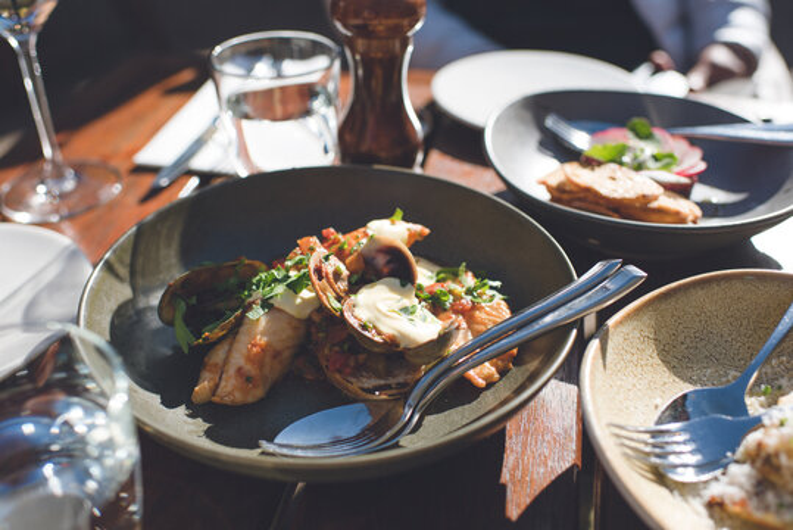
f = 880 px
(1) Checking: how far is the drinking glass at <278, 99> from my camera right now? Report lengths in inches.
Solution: 22.9in.
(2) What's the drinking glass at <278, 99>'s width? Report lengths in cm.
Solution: 7.9cm.
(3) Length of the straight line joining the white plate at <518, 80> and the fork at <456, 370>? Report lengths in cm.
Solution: 41.3cm.
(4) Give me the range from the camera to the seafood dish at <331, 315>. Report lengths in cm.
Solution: 42.7cm.
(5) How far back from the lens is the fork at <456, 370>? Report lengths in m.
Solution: 0.392m.
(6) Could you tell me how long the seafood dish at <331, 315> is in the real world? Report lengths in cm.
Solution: 16.4cm.
